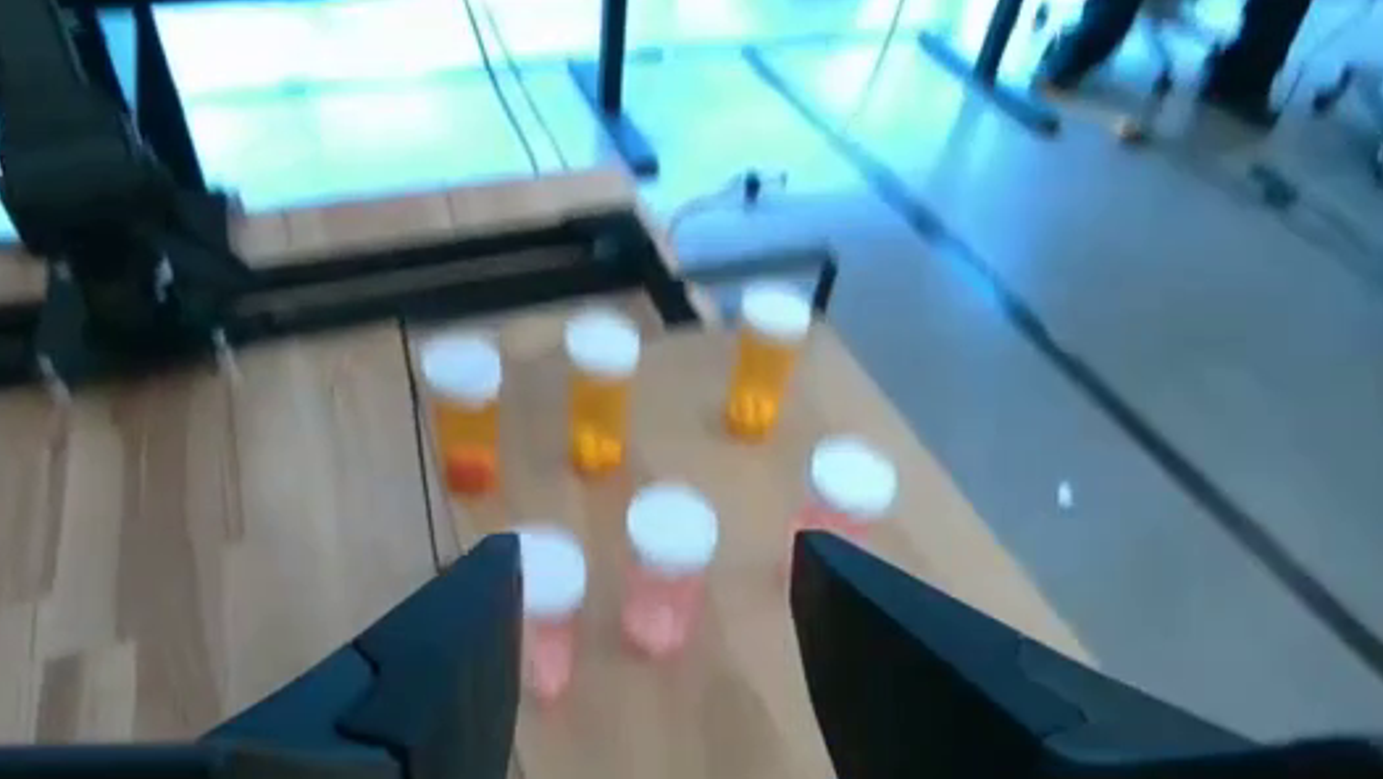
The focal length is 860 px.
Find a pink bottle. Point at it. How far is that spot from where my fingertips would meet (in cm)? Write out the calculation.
Where the fingertips would meet: at (672, 565), depth ≈ 10.9 cm
Pink bottle: at (669, 514), depth ≈ 24.8 cm
Forward = object depth − fingertip depth = 24.8 − 10.9 = 13.9 cm
Right of the fingertips ≈ 1.3 cm
Down from the fingertips ≈ 0.9 cm
Straight-line distance = √(forward² + right² + down²) = √(13.9² + 1.3² + 0.9²) = 14.0 cm
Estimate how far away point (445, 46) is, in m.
2.980
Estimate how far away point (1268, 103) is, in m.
2.906
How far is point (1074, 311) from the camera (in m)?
2.096
